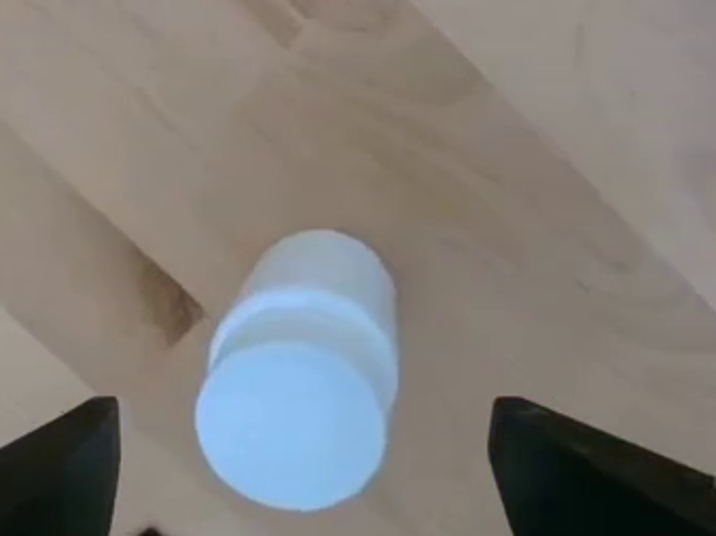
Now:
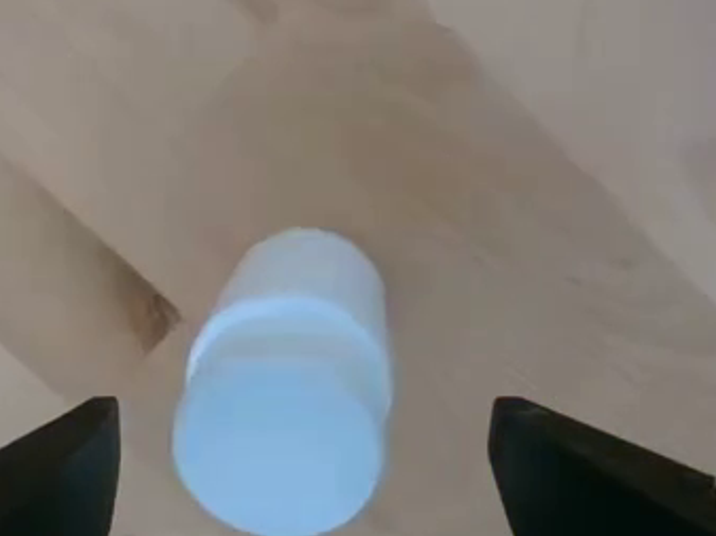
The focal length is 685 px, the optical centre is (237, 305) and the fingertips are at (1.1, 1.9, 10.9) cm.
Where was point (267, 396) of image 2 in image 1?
[281, 380]
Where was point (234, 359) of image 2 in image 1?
[253, 348]
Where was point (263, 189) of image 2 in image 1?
[281, 195]
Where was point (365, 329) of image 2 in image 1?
[375, 323]
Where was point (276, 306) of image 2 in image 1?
[292, 299]
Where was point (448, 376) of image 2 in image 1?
[453, 371]
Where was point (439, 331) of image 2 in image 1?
[446, 328]
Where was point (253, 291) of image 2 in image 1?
[271, 286]
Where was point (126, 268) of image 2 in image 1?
[152, 265]
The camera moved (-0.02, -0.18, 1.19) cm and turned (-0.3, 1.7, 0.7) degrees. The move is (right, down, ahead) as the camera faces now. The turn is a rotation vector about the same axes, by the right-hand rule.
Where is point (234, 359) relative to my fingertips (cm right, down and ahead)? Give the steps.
Match in image 1: (253, 348)
Lens distortion: small
Without the rotation = (253, 348) rotated by (0.3, -1.7, -0.7) degrees = (233, 344)
Parallax in y = 344 - 359 = -15 px
Pixels from centre = 344 - 305 = 39 px
Depth = (focal length * move down - pixels from centre * move ahead) / parallax = (685 * (-0.18) - 39 * 1.19) / (-15) = (-123.3 - 46.41) / (-15) = -169.71 / (-15) = 11.3 cm
Right of the camera = (x - centre x) * depth / focal length = (234 - 237) * 11.3 / 685 = 0.0 cm
Down from the camera = (y - centre y) * depth / focal length = (359 - 305) * 11.3 / 685 = 0.9 cm
Offset = (right, down, depth) - fingertips = (0.0, 0.9, 11.3) - (1.1, 1.9, 10.9) = (-1.1, -1.0, 0.4) cm
Is that point where the fingertips would close? maybe
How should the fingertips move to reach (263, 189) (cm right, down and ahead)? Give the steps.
Match in image 1: (281, 195)
Lens distortion: small
Without the rotation = (281, 195) rotated by (0.3, -1.7, -0.7) degrees = (259, 191)
Parallax in x = 259 - 263 = -4 px, too small to triangulate
Depth: about 17.3 cm
Right of the camera = (x - centre x) * depth / focal length = (263 - 237) * 17.3 / 685 = 0.7 cm
Down from the camera = (y - centre y) * depth / focal length = (189 - 305) * 17.3 / 685 = -2.9 cm
Offset = (right, down, depth) - fingertips = (0.7, -2.9, 17.3) - (1.1, 1.9, 10.9) = (-0.4, -4.8, 6.4) cm
Is that point where the fingertips would close? no
